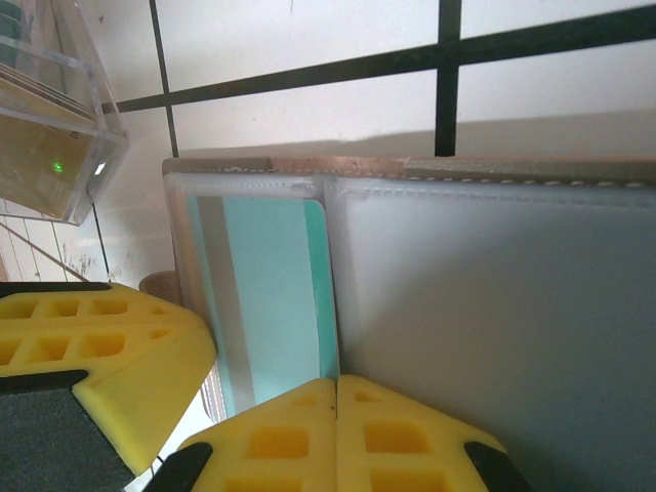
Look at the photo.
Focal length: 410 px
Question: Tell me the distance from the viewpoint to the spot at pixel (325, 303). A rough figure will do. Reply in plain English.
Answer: About 9cm from the camera.

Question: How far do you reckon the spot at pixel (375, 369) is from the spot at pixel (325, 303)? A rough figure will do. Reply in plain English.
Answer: It comes to 2cm.

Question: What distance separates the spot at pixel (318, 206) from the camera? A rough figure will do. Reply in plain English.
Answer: Depth: 8cm.

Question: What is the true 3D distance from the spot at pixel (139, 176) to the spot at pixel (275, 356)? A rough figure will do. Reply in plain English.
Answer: My estimate is 10cm.

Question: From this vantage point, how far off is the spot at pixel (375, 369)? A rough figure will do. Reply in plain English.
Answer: That's 9cm.

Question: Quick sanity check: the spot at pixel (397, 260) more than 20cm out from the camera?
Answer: No

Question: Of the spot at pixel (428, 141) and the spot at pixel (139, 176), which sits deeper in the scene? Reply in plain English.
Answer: The more distant is the spot at pixel (139, 176).

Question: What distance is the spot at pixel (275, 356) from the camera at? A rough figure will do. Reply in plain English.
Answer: The spot at pixel (275, 356) sits about 11cm away.

